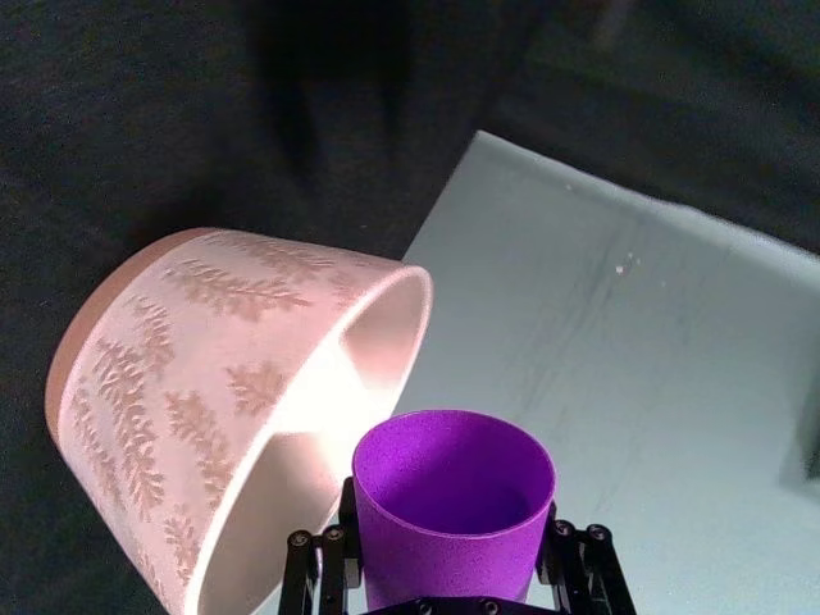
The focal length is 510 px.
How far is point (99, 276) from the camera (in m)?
0.148
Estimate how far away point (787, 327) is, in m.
0.648
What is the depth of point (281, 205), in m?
0.218
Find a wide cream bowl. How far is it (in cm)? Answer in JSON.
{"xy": [168, 372], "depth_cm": 12.3}
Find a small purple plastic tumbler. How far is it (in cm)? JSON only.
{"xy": [449, 511], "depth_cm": 16.1}
